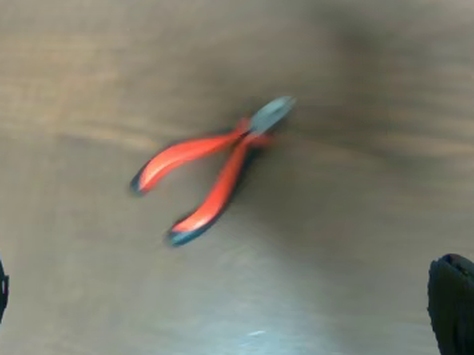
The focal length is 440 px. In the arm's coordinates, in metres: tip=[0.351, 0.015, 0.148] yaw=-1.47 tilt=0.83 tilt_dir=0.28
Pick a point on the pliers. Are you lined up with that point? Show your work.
Pliers: at (249, 136)
Spot straight below the gripper: (270, 282)
Error right in the image ≈ -0.009 m
Error up in the image ≈ 0.082 m
Image right, in the arm's axes = (cos(yaw), sin(yaw)) = (cos(-1.47), sin(-1.47)) = (0.101, -0.995)
Image up, in the arm's axes = (-sin(yaw), cos(yaw)) = (0.995, 0.101)
Move = error right × image right + error up × image up = -0.009 × (0.101, -0.995) + 0.082 × (0.995, 0.101) = (0.081, 0.017) m
Target = tip + move = (0.351, 0.015) + (0.081, 0.017) = (0.432, 0.032) m
Length of the move = √(0.081² + 0.017²) = 0.083 m
Lined up (within 0.02 m)? 0.083 ≥ 0.02, so no
